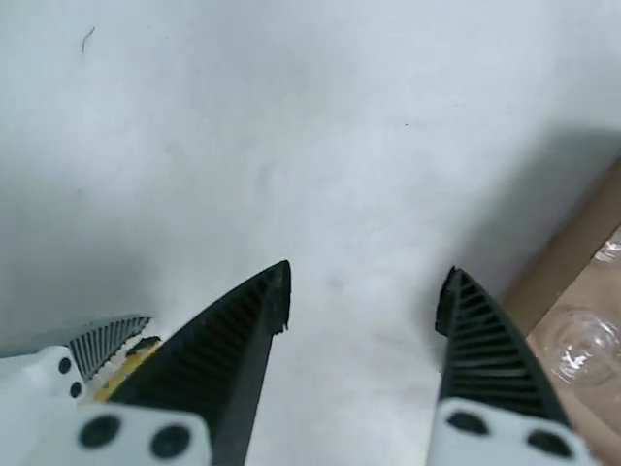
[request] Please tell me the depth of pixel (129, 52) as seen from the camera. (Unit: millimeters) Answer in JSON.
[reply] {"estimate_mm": 253}
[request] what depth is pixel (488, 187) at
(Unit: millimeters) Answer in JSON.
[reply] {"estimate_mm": 233}
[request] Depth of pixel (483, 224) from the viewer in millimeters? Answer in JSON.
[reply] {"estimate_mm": 232}
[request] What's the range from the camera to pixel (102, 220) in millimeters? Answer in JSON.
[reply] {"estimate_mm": 252}
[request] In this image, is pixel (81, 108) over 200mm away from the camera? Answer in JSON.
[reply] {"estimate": true}
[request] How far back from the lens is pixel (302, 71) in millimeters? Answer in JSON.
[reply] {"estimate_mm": 244}
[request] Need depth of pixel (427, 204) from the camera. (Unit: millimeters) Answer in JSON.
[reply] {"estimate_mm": 236}
